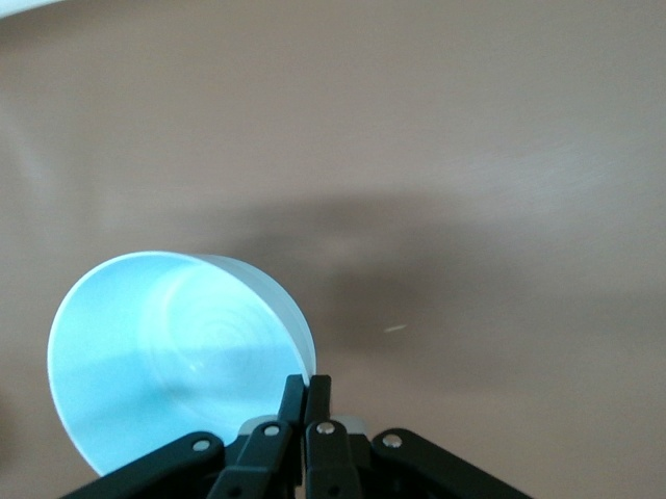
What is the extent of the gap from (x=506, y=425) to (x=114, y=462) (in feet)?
0.755

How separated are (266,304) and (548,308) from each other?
0.636ft

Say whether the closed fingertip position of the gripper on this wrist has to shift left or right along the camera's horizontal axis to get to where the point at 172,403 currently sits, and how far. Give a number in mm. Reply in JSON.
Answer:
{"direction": "left", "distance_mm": 72}

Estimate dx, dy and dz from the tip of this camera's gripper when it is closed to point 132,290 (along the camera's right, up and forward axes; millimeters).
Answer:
(-84, 41, 23)

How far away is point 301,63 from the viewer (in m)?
0.277

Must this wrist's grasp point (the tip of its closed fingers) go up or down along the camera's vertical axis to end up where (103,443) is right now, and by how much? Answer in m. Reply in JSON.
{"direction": "down", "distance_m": 0.022}

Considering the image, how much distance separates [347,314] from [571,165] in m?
0.172

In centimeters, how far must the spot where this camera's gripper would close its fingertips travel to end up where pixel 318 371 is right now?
13.3

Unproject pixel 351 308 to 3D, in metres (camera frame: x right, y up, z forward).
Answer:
(0.011, -0.040, 0.284)

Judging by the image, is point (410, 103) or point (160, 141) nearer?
point (410, 103)

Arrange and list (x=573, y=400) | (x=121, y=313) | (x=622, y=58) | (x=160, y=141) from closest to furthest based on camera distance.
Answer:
(x=121, y=313)
(x=622, y=58)
(x=573, y=400)
(x=160, y=141)

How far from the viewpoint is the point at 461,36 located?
0.829 feet

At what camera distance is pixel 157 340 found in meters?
0.206

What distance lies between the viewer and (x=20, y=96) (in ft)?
1.094

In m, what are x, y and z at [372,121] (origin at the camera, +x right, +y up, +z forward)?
(0.024, 0.087, 0.269)

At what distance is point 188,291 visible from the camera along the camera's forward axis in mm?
202

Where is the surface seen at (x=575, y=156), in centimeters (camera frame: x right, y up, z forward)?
(14.6, 5.8, 24.3)

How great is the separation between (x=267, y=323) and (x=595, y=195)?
0.683ft

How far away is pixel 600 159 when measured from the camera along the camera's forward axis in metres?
0.240

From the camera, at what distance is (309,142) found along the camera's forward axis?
280mm

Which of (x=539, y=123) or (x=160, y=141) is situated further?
(x=160, y=141)

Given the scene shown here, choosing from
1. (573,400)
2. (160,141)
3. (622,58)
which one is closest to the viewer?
(622,58)

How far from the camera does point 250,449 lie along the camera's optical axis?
0.108 m

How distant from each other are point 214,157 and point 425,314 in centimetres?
18.9

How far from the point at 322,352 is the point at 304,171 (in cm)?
13.1

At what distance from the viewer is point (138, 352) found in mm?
200

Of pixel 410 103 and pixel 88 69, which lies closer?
pixel 410 103
